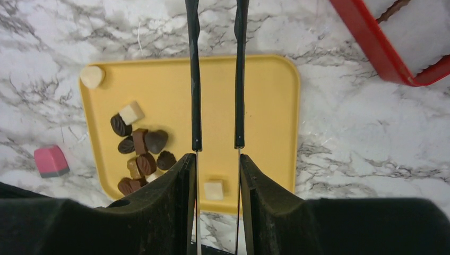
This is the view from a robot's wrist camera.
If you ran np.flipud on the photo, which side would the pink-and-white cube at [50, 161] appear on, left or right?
left
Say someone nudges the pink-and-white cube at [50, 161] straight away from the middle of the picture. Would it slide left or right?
left
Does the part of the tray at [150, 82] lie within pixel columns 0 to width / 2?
yes
